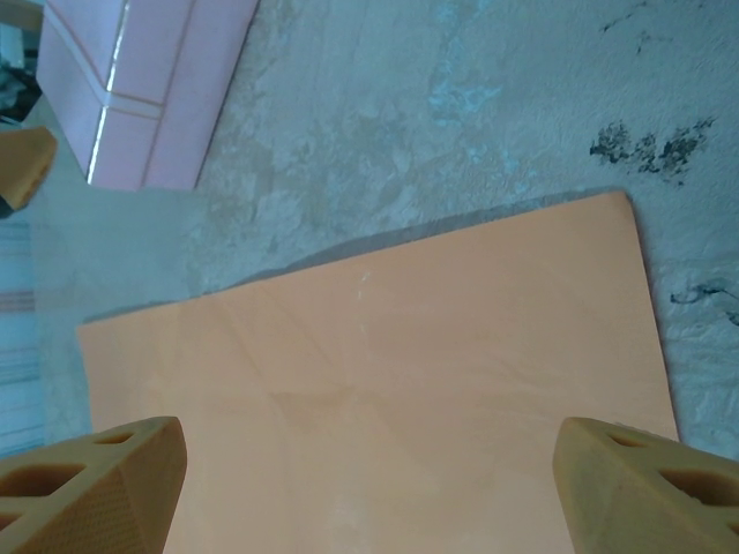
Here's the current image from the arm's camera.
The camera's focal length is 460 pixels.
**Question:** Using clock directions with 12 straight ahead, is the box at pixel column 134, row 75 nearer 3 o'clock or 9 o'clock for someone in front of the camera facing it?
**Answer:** 3 o'clock

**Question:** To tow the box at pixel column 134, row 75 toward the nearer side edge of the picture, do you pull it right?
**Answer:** no

